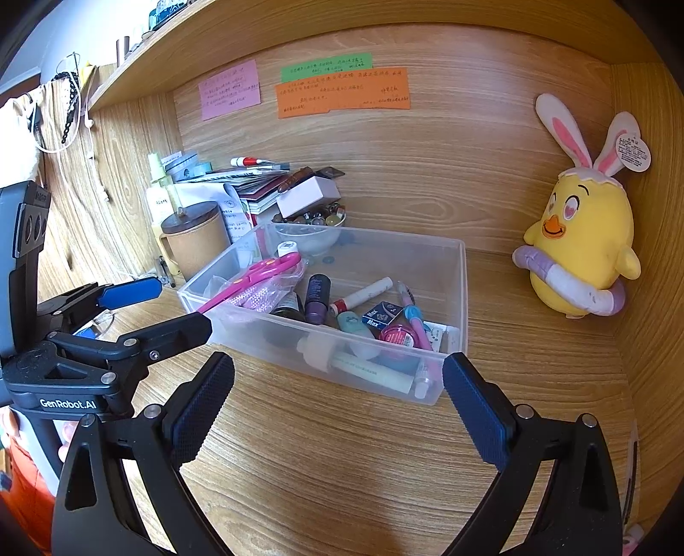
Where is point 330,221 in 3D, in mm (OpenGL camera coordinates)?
(-9, 89, -367)

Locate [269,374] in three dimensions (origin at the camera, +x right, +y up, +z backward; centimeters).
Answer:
(-6.5, -8.6, -24.0)

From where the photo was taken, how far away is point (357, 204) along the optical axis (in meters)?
0.408

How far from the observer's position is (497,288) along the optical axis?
0.983 ft

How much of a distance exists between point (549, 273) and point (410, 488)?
0.759 feet

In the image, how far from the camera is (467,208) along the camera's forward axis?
0.346 m

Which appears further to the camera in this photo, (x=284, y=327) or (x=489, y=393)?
(x=284, y=327)

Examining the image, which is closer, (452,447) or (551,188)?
(452,447)

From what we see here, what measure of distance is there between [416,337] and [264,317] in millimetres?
133

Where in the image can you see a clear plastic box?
(453,274)

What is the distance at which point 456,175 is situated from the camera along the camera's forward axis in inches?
12.81

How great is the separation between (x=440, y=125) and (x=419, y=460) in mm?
380

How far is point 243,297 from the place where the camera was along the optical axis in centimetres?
22.4

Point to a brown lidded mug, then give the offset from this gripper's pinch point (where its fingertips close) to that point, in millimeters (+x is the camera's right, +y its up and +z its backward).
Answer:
(195, 242), offset (-185, 91, -178)

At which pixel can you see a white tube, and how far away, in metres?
[364,370], 0.191 metres

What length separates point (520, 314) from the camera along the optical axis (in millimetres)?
258

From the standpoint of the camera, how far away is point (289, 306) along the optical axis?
0.777 ft

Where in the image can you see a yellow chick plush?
(586, 252)

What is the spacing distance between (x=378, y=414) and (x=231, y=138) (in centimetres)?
49.4

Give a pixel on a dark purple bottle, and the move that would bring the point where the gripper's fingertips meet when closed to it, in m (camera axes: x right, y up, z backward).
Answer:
(319, 297), offset (-0.019, 0.022, -0.150)

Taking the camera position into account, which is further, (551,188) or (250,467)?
(551,188)

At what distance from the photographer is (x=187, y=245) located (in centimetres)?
30.5
